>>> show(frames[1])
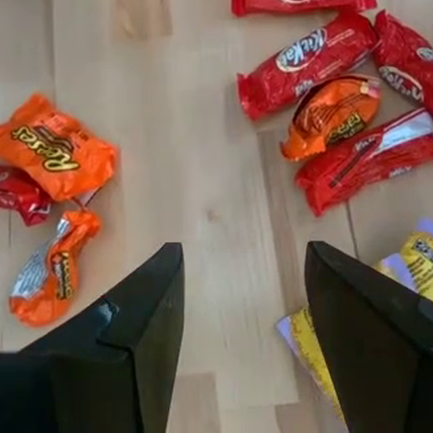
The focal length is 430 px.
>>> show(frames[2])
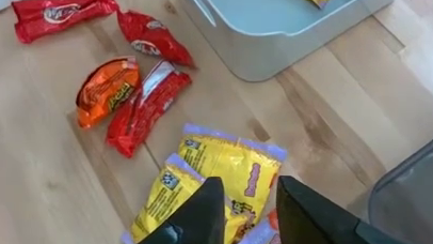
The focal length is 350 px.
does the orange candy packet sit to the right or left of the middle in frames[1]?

right

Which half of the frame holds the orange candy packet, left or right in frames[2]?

left

